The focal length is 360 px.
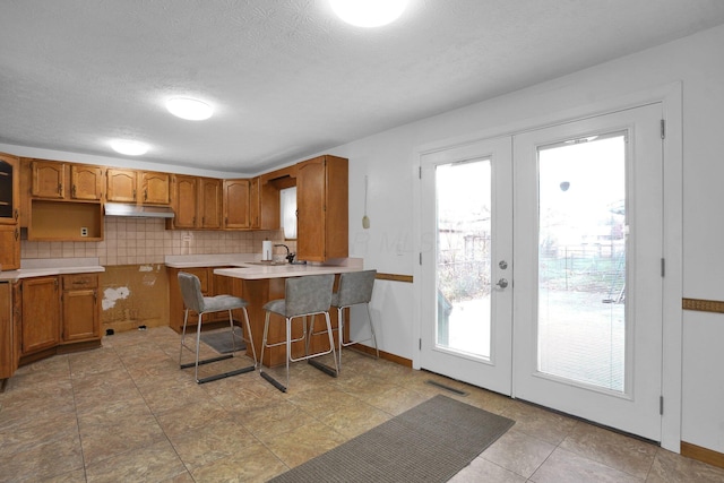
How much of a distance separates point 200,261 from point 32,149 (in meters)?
2.39

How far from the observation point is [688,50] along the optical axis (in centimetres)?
205

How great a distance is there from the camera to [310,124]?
3604 mm

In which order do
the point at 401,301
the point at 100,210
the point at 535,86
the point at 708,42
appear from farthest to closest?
the point at 100,210 > the point at 401,301 > the point at 535,86 > the point at 708,42

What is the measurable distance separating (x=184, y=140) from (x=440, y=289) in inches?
129

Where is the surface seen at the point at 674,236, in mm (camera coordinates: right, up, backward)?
(1827, 26, -2096)

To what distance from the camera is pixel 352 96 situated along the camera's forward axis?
2.90 m

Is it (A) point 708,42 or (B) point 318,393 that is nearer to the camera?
(A) point 708,42

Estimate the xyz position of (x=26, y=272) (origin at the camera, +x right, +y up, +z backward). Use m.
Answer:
(-3.55, -0.32, -3.80)

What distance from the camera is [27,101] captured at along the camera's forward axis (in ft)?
9.55

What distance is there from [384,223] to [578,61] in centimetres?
211

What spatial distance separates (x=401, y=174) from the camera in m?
3.62

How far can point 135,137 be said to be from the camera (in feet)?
12.9

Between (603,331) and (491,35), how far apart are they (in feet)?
6.55

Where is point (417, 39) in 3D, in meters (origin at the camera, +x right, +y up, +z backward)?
(0.32, 1.17, -2.07)

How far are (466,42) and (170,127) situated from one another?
9.66 feet

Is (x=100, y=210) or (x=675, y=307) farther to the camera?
(x=100, y=210)

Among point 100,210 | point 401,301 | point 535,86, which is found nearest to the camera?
point 535,86

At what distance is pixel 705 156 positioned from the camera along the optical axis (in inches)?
78.6

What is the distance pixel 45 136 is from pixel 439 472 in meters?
4.89

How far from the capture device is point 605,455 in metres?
2.07

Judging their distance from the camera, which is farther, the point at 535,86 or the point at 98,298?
the point at 98,298

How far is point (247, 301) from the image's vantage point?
3.66m
